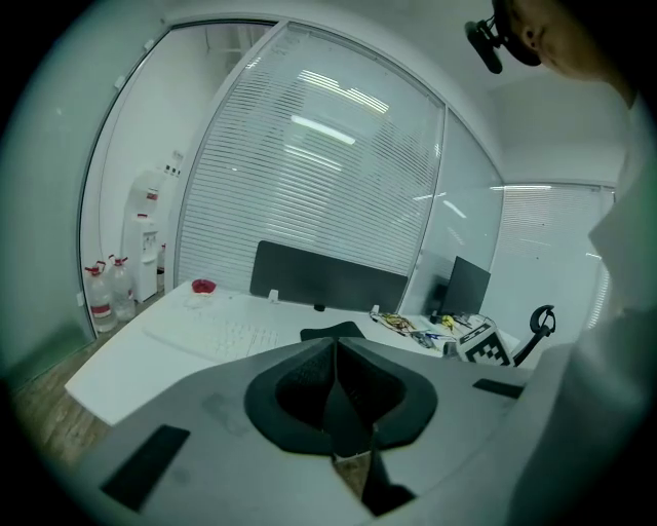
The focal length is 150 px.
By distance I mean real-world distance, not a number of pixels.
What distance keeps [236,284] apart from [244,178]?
0.44 meters

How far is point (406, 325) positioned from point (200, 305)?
2.935 ft

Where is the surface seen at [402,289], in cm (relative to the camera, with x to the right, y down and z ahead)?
(41.2, 15.5, 83.3)

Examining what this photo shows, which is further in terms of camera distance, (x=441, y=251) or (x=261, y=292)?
(x=441, y=251)

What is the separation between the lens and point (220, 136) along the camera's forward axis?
45.4 cm

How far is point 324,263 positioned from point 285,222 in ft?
0.79

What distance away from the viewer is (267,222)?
60.2cm

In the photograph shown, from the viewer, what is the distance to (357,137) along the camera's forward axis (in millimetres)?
626

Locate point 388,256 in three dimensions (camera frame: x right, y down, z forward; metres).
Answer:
(0.314, -0.032, 0.813)

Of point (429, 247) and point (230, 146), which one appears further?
point (429, 247)

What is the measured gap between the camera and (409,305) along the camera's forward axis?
92.3cm

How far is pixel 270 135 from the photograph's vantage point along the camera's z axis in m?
0.52

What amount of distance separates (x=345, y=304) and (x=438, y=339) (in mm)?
483

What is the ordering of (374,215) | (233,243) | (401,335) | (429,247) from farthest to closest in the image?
(429,247) > (374,215) > (401,335) > (233,243)

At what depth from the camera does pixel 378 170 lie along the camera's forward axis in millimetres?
694

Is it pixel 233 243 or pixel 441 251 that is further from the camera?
pixel 441 251

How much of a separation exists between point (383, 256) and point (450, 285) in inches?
18.52

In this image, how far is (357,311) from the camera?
780 millimetres

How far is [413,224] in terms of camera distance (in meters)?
0.82

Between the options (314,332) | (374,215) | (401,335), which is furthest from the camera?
(374,215)

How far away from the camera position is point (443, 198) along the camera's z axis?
0.85 meters

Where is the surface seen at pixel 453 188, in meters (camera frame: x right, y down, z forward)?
(0.859, -0.518, 0.861)

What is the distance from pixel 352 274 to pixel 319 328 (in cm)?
29.1
